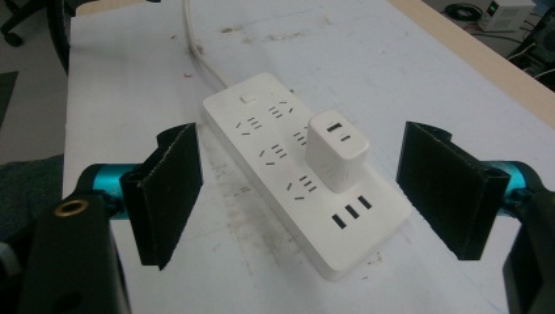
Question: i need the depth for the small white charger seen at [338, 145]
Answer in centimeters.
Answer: around 20.3 centimeters

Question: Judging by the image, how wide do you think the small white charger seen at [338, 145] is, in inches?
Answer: around 2.3 inches

